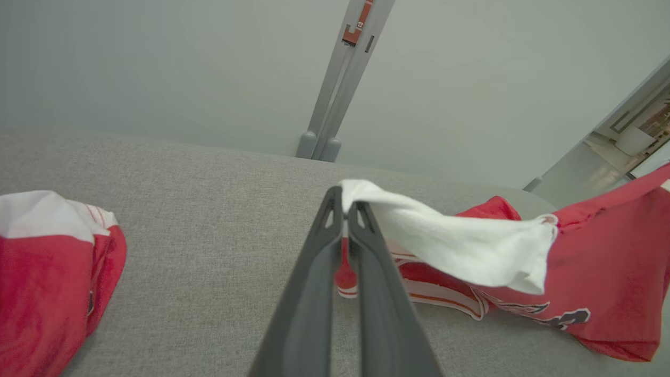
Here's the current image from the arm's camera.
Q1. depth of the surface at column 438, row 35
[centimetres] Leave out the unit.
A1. 55.2

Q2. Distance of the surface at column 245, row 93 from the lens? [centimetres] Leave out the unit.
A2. 56.7

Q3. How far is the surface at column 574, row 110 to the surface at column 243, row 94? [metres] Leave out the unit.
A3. 1.027

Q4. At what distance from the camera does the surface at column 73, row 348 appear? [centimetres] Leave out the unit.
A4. 14.3

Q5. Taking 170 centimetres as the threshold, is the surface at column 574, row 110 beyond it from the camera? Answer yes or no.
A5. No.

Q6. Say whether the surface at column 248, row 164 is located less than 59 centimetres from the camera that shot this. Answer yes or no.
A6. Yes.

